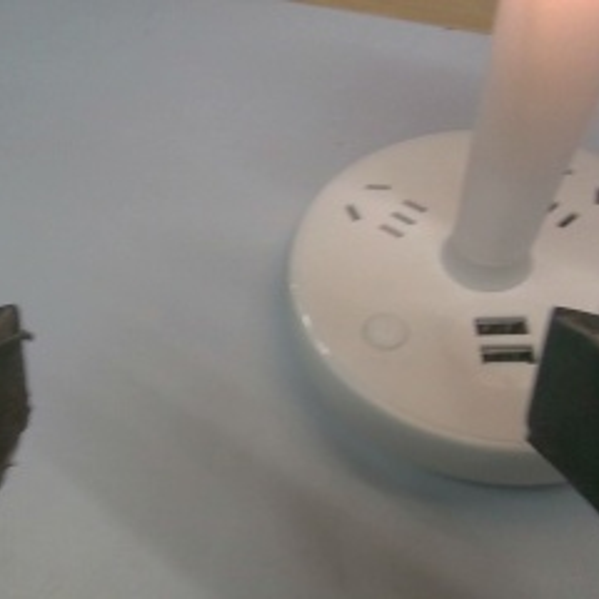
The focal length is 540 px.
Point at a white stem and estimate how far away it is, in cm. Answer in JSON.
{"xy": [540, 113], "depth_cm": 10.8}
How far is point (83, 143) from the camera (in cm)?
27.5
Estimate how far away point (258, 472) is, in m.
0.166
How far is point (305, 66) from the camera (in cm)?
27.8
